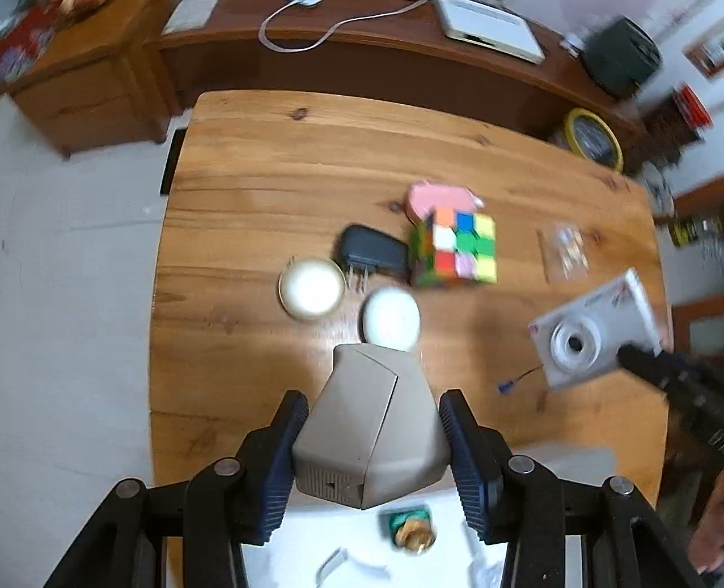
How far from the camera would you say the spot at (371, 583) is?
239 millimeters
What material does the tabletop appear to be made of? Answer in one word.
Wood
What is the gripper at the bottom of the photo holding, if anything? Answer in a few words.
a beige angular object
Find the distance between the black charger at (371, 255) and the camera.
271 millimeters
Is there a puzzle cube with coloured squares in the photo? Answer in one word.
Yes
